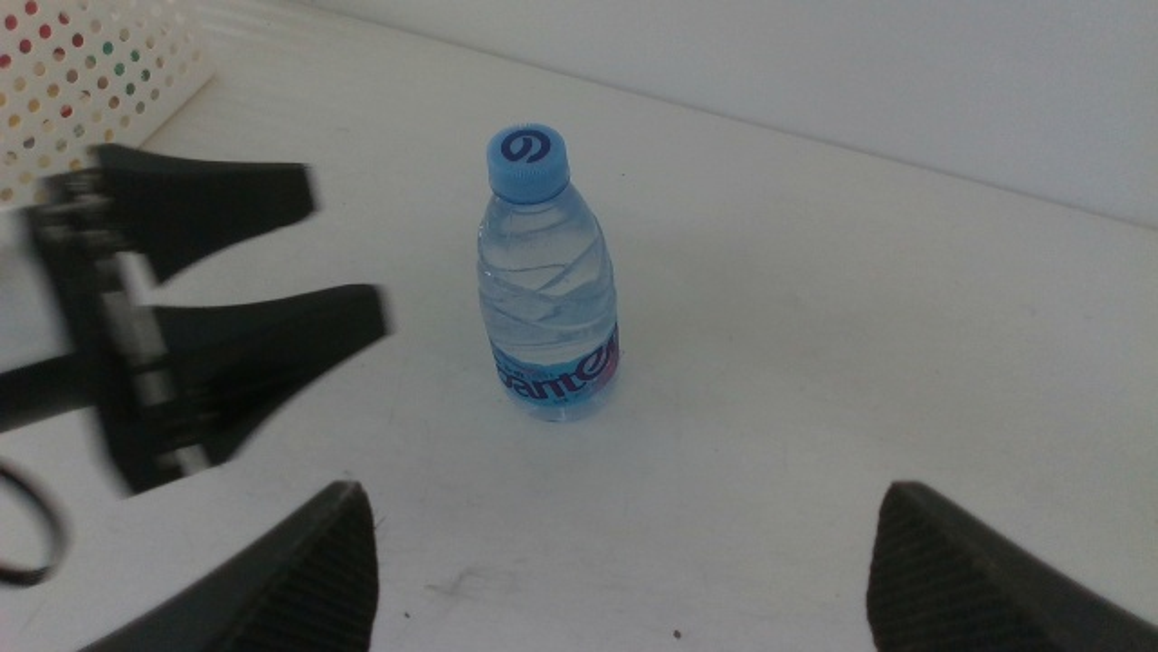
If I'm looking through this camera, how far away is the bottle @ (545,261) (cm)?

33.5 cm

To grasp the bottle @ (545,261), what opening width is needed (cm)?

5.8 cm

